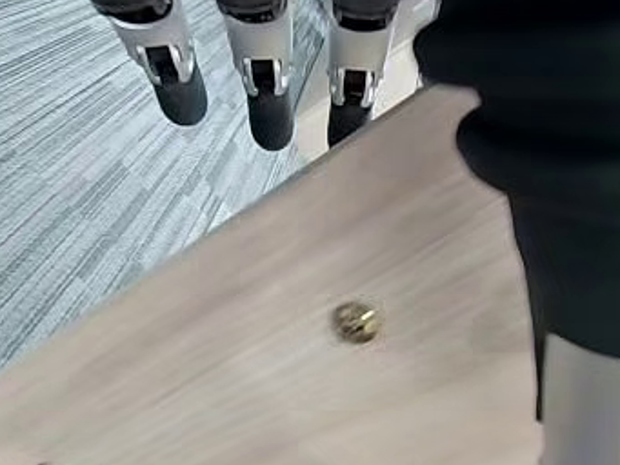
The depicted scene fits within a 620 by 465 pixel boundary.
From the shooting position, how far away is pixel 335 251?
122mm

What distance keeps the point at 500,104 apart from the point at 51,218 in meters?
1.147

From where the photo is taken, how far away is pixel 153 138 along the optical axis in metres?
1.523

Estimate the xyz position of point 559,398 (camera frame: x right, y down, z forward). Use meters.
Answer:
(0.037, 0.025, 0.083)

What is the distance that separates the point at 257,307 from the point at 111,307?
3.9 centimetres

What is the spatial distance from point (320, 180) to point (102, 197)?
1.211 meters

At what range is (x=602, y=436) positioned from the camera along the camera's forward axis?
0.254ft

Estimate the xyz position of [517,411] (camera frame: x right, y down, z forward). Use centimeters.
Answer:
(4.6, 4.0, 12.3)

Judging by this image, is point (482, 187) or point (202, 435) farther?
point (202, 435)

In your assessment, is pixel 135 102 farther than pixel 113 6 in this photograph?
Yes

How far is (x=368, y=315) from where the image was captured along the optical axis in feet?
0.408

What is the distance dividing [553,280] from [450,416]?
2.57 inches

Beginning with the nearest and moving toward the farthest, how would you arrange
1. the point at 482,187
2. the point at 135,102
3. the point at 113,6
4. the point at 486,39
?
the point at 486,39, the point at 482,187, the point at 113,6, the point at 135,102

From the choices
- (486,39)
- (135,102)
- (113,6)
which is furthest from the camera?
(135,102)

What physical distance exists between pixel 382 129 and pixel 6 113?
3.964 ft

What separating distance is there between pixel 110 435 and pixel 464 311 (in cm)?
10.4

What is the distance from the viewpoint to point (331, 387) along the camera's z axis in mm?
132

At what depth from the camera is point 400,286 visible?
12.1 cm

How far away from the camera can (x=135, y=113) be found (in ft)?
4.965

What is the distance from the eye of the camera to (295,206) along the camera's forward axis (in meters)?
0.122

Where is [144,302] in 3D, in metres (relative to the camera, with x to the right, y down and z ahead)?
(-0.041, 0.017, 0.140)

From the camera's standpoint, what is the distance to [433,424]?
12.9 centimetres
